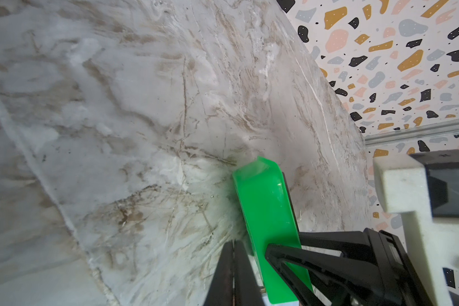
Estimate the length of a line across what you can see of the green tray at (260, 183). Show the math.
True size ~ 4.4 cm
Edge pixels: (249, 236), (295, 223)
Size in pixels = sqrt((295 - 249)**2 + (236 - 223)**2) = 48 px
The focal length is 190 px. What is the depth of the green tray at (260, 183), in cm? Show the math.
Distance = focal length * true size / size in pixels = 190 * 4.4 / 48 = 17.4 cm
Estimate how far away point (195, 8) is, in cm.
24.7
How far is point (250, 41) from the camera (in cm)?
32.3
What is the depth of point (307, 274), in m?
0.173
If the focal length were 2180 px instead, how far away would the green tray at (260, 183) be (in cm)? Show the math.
Distance = focal length * true size / size in pixels = 2180 * 4.4 / 48 = 199.8 cm
